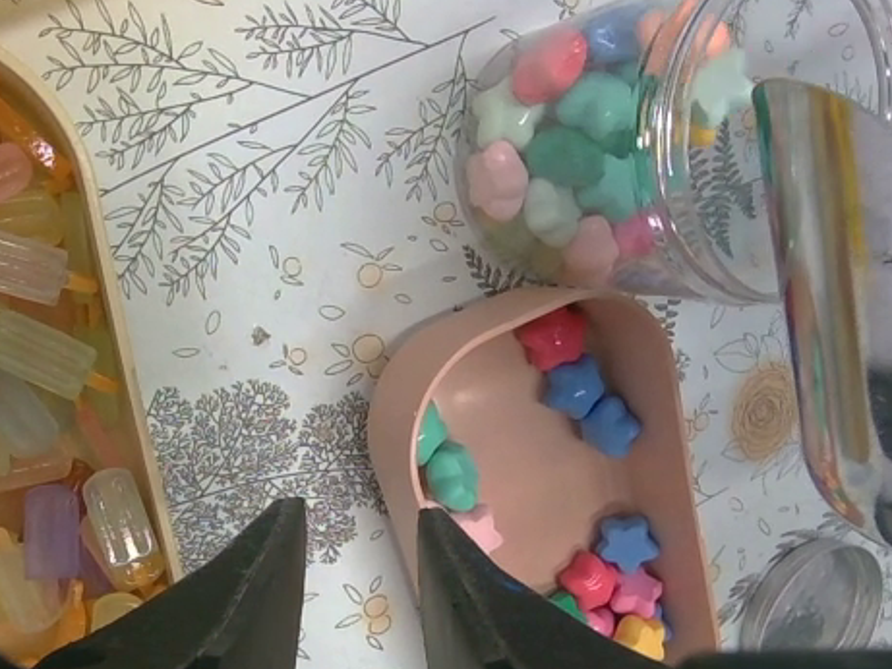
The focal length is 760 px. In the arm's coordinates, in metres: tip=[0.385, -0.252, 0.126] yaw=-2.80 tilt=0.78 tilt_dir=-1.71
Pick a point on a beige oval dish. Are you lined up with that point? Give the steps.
Beige oval dish: pixel (546, 486)
Where the gripper would land if it went straight down: (226, 424)
Offset right in the image ≈ 0.121 m
Offset up in the image ≈ -0.032 m
Image right, in the arm's axes = (cos(yaw), sin(yaw)) = (cos(-2.80), sin(-2.80)) = (-0.942, -0.335)
Image up, in the arm's axes = (-sin(yaw), cos(yaw)) = (0.335, -0.942)
Move = offset right × image right + offset up × image up = 0.121 × (-0.942, -0.335) + (-0.032) × (0.335, -0.942) = (-0.125, -0.010) m
Goal = tip + move = (0.385, -0.252) + (-0.125, -0.010) = (0.260, -0.262) m
Length of the move = √((-0.125)² + (-0.010)²) = 0.125 m
Lined up (within 0.02 m)? 0.125 ≥ 0.02, so no
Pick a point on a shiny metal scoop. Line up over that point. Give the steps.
Shiny metal scoop: pixel (891, 283)
Where the gripper would land if it went straight down: (226, 424)
Offset right in the image ≈ 0.099 m
Offset up in the image ≈ 0.048 m
Image right, in the arm's axes = (cos(yaw), sin(yaw)) = (cos(-2.80), sin(-2.80)) = (-0.942, -0.335)
Image up, in the arm's axes = (-sin(yaw), cos(yaw)) = (0.335, -0.942)
Move = offset right × image right + offset up × image up = 0.099 × (-0.942, -0.335) + 0.048 × (0.335, -0.942) = (-0.077, -0.078) m
Goal = tip + move = (0.385, -0.252) + (-0.077, -0.078) = (0.308, -0.330) m
Length of the move = √((-0.077)² + (-0.078)²) = 0.110 m
Lined up to begin with (within 0.02 m)? 0.110 ≥ 0.02, so no
